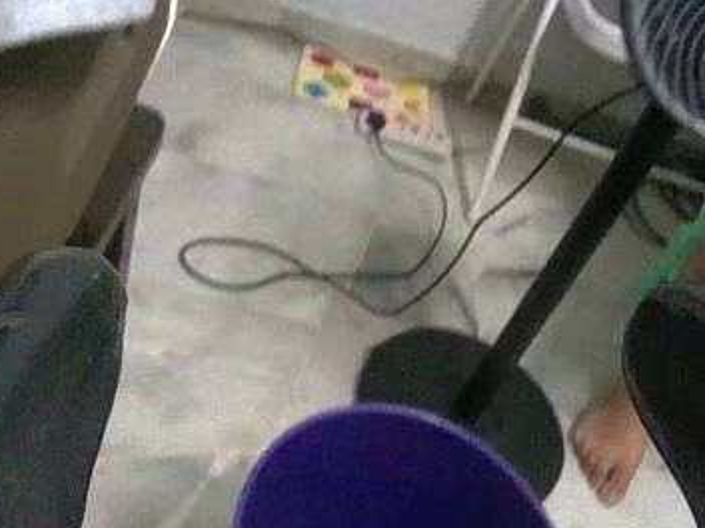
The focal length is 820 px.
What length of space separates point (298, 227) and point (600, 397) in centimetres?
53.0

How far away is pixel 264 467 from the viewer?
62.3 centimetres

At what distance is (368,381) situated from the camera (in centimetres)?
108.4

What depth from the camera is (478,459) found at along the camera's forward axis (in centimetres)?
70.0

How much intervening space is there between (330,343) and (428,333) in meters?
0.15

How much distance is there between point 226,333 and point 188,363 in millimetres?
76

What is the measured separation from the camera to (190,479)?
932 millimetres

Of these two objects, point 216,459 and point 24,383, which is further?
point 216,459

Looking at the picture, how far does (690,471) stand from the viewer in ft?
0.30

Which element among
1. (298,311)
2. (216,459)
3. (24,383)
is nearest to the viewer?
(24,383)

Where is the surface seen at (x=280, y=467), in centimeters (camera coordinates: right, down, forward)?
(-6.0, 16.5, 65.9)

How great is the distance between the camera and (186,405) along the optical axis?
0.99 meters

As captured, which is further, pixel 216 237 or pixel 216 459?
pixel 216 237

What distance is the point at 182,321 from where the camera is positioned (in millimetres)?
1084

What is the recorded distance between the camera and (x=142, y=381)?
1000mm

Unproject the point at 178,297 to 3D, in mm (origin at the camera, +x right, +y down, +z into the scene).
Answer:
(-242, 45, 1109)

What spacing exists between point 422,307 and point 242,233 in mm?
297

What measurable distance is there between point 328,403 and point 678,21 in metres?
0.64

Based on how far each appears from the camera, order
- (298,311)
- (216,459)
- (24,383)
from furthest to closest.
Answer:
(298,311)
(216,459)
(24,383)

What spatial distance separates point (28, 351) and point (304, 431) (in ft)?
1.95

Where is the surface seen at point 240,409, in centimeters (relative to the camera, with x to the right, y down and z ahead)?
(-14.3, 18.2, 101.8)

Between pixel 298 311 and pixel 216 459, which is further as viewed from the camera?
pixel 298 311

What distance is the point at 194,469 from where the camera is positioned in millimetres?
944
